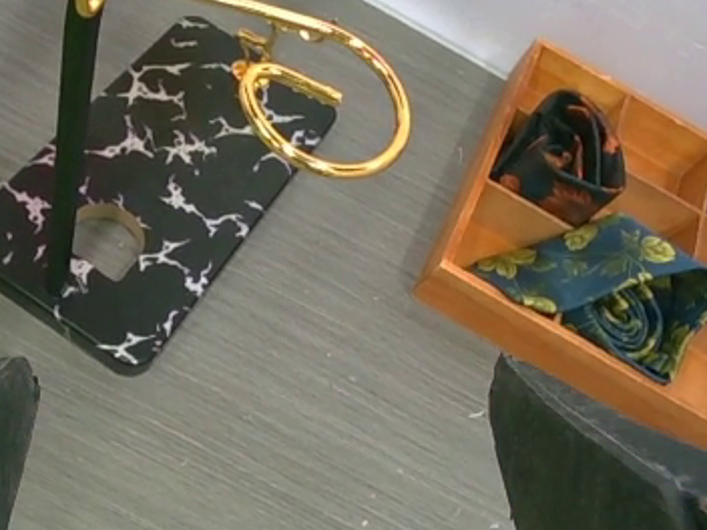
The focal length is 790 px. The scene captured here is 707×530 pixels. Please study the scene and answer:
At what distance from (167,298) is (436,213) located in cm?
22.6

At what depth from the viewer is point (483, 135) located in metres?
0.66

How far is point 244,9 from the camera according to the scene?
0.23 meters

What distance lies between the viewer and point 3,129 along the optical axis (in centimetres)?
50.7

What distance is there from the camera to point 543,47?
2.201 ft

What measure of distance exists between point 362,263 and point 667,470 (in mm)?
466

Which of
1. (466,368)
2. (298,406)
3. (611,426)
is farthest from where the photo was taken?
(466,368)

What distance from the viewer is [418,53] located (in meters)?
0.69

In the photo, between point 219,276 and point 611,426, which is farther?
point 219,276

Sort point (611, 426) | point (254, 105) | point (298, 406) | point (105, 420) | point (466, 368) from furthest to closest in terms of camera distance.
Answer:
point (466, 368), point (298, 406), point (105, 420), point (254, 105), point (611, 426)

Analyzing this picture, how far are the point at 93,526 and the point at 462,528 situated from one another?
222mm

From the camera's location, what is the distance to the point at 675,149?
69.5 centimetres

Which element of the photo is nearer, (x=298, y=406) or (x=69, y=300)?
(x=69, y=300)

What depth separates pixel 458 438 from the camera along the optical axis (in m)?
0.52

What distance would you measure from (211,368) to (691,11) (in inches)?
18.00

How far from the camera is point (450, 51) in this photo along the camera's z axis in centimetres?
70.0

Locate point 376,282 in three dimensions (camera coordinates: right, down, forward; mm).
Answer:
(15, 12, 554)

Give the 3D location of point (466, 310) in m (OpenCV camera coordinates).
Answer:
(0.075, 0.031, 0.544)

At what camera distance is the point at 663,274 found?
1.737ft

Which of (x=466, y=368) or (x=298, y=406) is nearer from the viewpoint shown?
(x=298, y=406)

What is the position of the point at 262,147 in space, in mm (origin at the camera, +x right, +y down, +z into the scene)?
(-65, -82, 551)

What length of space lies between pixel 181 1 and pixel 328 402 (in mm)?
343

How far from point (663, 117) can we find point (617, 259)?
20.2 centimetres
